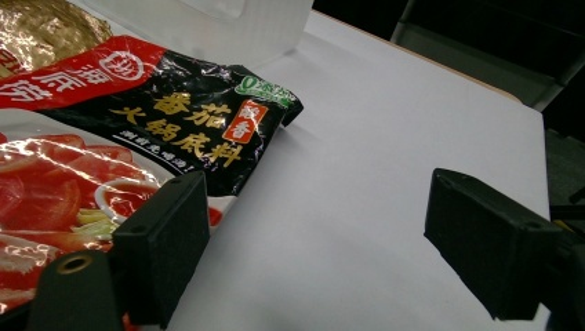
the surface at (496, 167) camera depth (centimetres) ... 25.2
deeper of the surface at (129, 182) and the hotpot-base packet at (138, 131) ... hotpot-base packet at (138, 131)
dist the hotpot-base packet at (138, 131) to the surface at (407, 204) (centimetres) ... 16.8
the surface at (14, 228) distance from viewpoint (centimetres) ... 9.9
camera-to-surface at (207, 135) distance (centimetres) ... 17.2
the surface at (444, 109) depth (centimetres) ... 31.1
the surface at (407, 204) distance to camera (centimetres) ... 19.8
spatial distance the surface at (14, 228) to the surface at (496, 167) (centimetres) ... 30.7
